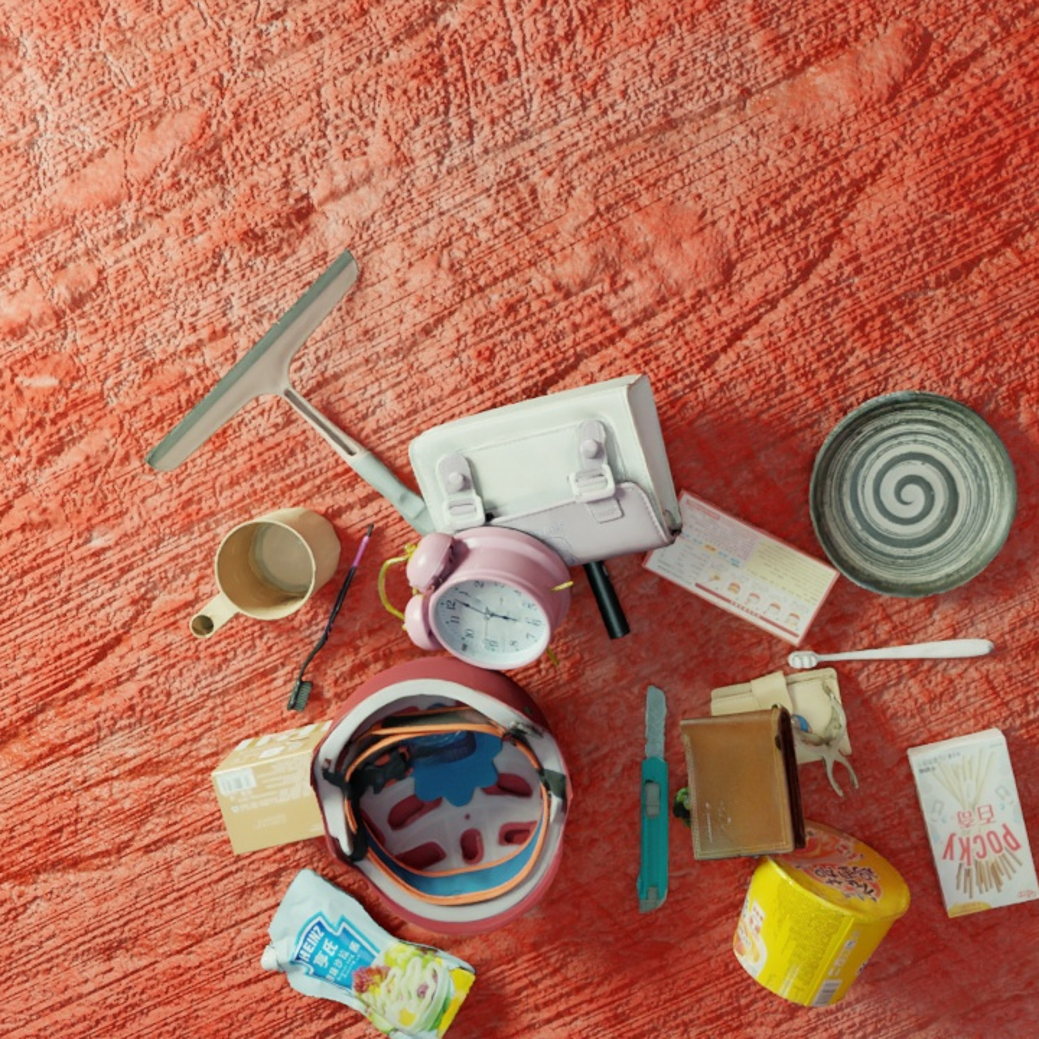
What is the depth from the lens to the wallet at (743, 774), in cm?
112.3
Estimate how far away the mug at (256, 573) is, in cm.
113.5
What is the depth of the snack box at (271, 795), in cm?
116.6
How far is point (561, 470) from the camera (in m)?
1.055
